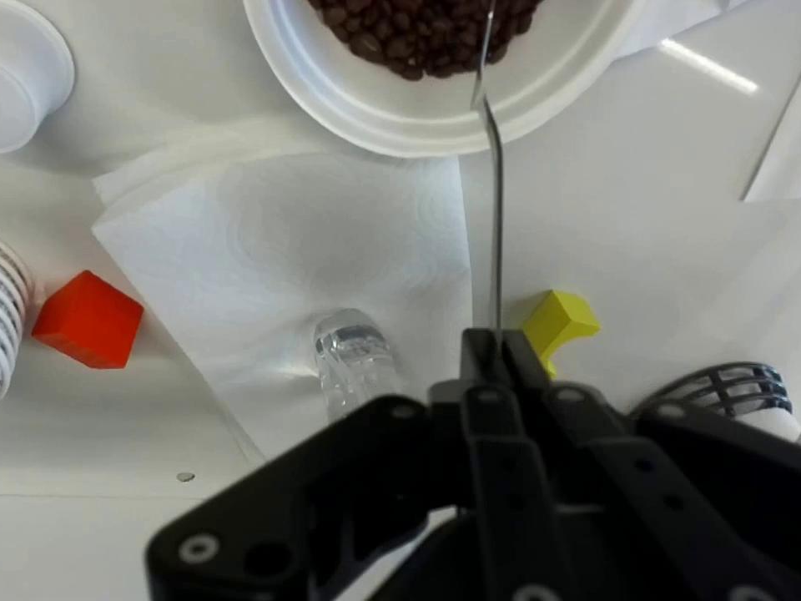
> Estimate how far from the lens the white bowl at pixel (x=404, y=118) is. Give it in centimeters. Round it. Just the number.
28
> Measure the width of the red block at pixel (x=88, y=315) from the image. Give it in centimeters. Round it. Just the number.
5
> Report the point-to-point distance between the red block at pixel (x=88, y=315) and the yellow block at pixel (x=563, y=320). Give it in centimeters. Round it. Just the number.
29
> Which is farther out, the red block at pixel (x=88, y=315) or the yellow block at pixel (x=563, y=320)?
yellow block
